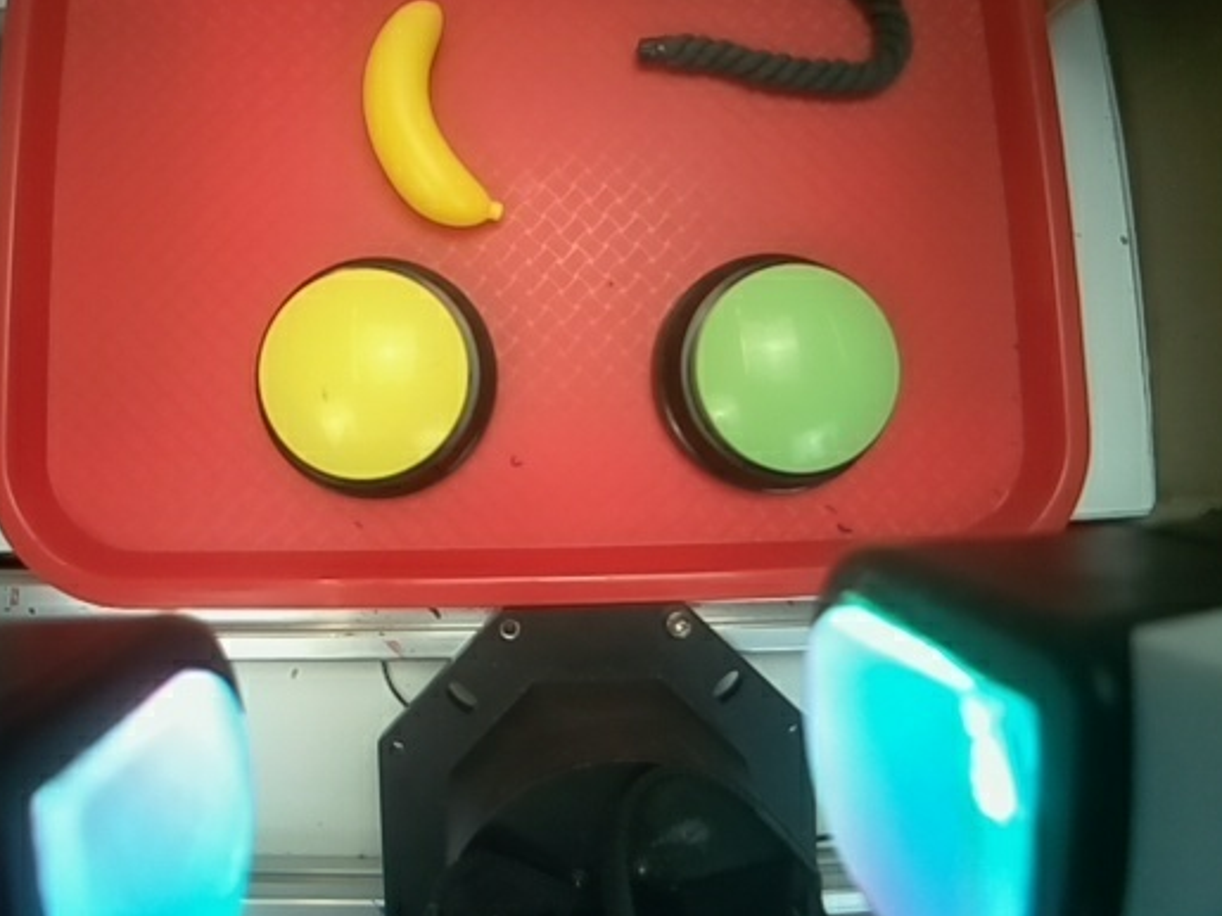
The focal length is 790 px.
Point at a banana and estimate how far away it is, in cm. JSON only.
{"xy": [423, 119], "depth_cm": 27.5}
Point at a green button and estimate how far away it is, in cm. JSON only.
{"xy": [786, 371], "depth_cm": 25.7}
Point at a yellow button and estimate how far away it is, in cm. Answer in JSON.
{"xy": [376, 378], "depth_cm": 25.9}
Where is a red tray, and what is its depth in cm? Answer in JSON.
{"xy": [169, 516], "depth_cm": 28.3}
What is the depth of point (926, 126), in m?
0.30
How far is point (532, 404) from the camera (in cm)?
28.9
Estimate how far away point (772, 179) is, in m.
0.30
